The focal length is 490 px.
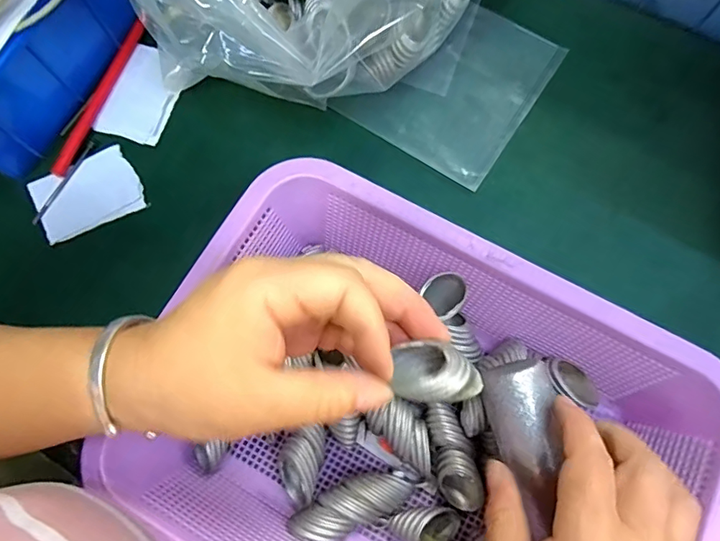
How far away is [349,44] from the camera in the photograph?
0.300 metres

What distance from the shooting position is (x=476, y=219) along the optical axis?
0.368 m

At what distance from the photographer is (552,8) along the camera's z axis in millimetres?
413

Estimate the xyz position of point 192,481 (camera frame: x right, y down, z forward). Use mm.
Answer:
(-100, 126, 290)

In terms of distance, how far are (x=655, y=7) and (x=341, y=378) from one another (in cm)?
41.3

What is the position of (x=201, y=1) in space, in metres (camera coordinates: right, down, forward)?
(-0.081, -0.137, 0.248)

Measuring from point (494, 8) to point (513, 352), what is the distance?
293 mm

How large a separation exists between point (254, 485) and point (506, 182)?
280 millimetres

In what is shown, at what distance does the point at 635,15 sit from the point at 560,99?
10.5 cm

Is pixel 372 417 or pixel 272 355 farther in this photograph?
pixel 372 417

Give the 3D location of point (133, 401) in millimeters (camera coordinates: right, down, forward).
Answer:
(-86, 50, 184)

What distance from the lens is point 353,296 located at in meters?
0.185

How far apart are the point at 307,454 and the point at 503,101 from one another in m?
0.303

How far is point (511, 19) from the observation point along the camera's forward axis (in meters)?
0.411

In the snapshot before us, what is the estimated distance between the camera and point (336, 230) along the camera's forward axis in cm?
32.9

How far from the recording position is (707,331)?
13.51 inches

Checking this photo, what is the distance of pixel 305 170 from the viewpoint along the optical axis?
0.288 meters

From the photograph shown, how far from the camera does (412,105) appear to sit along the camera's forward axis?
0.390 meters

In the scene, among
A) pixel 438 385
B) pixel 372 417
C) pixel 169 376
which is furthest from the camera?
pixel 372 417

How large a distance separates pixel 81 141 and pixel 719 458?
0.468 meters

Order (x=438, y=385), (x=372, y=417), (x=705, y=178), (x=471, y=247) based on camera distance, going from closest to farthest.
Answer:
(x=438, y=385) → (x=471, y=247) → (x=372, y=417) → (x=705, y=178)

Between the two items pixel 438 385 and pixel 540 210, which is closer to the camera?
pixel 438 385
